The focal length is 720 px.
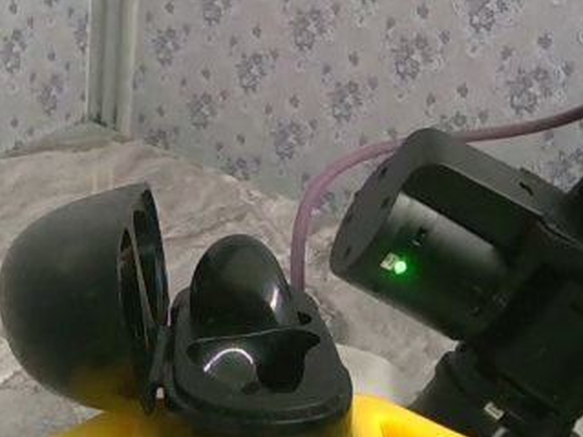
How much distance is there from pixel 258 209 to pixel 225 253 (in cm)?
63.8

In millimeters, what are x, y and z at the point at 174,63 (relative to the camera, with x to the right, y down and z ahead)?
(-141, -186, 845)

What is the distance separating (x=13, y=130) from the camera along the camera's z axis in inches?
30.65

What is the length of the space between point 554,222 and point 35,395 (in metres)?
0.346

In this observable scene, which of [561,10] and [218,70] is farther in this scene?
[218,70]

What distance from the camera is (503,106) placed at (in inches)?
27.46

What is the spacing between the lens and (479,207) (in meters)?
0.275

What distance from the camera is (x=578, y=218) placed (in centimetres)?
29.5

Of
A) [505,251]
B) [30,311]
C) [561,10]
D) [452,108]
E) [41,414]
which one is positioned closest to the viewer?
[30,311]

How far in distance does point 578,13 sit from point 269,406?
65.4 centimetres

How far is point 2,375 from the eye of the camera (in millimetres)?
474

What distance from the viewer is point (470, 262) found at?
0.280 metres

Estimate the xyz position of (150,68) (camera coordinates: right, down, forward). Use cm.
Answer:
(-17.3, -18.4, 86.4)

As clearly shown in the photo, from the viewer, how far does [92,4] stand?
2.696 ft

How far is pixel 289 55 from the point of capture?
2.544 feet

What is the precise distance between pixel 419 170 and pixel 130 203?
201mm

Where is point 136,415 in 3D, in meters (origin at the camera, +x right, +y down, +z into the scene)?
(-0.017, 0.021, 0.077)

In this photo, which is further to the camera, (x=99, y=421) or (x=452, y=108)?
(x=452, y=108)

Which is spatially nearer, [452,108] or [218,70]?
[452,108]

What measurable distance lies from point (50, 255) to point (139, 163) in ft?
2.363

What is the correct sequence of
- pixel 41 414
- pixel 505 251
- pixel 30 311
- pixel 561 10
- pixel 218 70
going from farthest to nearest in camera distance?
pixel 218 70
pixel 561 10
pixel 41 414
pixel 505 251
pixel 30 311

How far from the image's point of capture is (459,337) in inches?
11.62

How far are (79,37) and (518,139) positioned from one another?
50.4 centimetres
